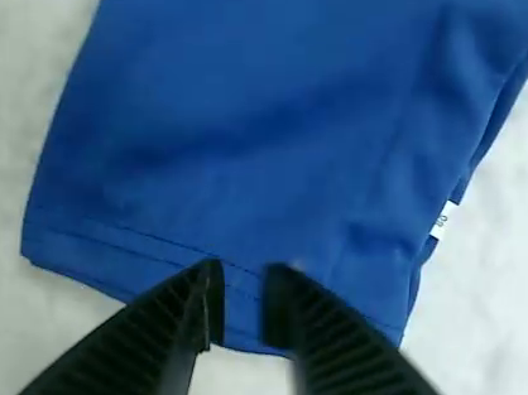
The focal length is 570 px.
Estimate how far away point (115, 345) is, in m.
0.104
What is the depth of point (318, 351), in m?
0.103
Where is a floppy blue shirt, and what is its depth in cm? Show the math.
Pixel: (300, 73)
Edge pixels: (93, 23), (467, 182)
Apparent span = √((467 - 93)² + (182 - 23)²) = 406 px
True span ≈ 15.2 cm
Depth = focal length × true span / apparent span = 570 × 15.2 / 406 = 21.3 cm
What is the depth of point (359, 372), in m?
0.096
